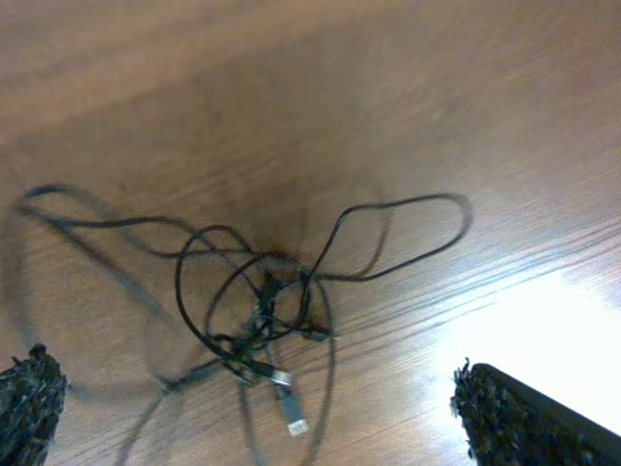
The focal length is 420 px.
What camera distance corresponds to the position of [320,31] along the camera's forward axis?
0.345 m

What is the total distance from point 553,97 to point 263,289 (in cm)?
30.5

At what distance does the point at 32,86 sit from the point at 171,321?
0.211 m

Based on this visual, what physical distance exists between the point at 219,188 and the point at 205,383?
159 millimetres

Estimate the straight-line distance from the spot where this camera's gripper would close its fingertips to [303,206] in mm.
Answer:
258

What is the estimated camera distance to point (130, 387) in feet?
1.058

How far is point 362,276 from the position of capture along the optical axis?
1.177 feet

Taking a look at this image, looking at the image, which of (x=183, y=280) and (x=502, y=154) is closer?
(x=183, y=280)

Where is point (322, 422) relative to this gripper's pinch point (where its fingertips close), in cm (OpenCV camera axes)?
(2.0, 12.7, 26.2)

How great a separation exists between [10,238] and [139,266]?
0.099 m

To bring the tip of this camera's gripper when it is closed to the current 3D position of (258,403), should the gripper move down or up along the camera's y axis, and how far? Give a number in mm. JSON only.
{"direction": "down", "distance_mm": 107}

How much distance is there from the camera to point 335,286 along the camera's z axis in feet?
1.162

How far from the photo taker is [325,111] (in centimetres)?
34.8

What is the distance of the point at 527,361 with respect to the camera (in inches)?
15.50

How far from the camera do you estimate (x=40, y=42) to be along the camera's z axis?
301 millimetres

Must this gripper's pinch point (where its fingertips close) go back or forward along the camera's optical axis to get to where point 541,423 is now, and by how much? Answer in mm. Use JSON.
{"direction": "back", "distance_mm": 19}

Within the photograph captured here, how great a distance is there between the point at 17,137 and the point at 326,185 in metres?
0.244

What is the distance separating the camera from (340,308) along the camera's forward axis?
1.168ft

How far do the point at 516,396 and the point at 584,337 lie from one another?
15.31 inches

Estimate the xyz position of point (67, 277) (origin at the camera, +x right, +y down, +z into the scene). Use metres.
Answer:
(-0.189, 0.035, 0.310)

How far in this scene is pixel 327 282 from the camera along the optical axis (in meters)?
0.353

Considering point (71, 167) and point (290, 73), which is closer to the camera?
point (71, 167)

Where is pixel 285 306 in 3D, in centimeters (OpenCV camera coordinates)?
(-2.1, 6.0, 34.6)

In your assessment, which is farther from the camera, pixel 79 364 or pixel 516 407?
pixel 79 364

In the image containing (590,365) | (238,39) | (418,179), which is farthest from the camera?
(590,365)

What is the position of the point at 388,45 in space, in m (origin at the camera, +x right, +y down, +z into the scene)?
(0.064, -0.156, 0.357)

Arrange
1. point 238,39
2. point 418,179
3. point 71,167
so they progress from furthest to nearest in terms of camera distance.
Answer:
point 418,179 → point 238,39 → point 71,167
